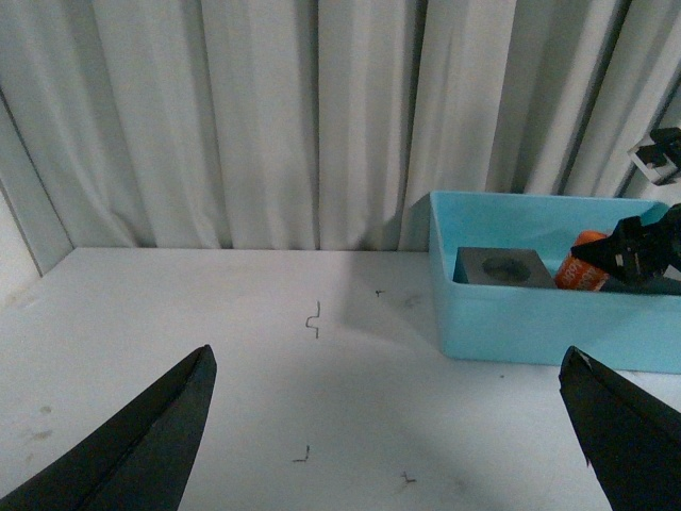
(1) From the tips of the fingers, how far forward along the approach axis is the box near [507, 324]? Use cm. Roughly is fine.
Solution: 26
(2) To grab the box near [507, 324], do I steer left or right?
Solution: right
